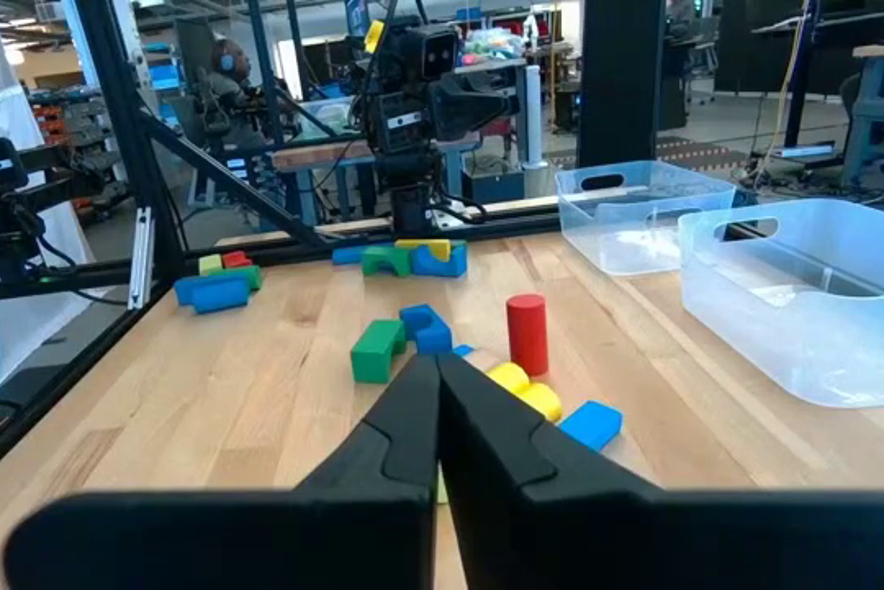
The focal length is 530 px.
Cutting the photo along a vertical line between the green block at pixel (383, 341) and the blue block at pixel (591, 425), which half, left or right, would the blue block at pixel (591, 425) end up in?
(1) right
(2) left
1

Supposing the image were spun a quarter turn twice, would the red cylinder at pixel (526, 305) lie to the right or left of the green block at pixel (383, 341)?
(1) left
(2) right
1

Gripper's leading side when heading for the blue block at pixel (591, 425), camera view: right or left?
(1) right
(2) left
1

Picture a shutter sliding up over the image from the bottom. Which gets covered first: the red cylinder at pixel (526, 305) or the blue block at pixel (591, 425)?
(1) the blue block
(2) the red cylinder
1

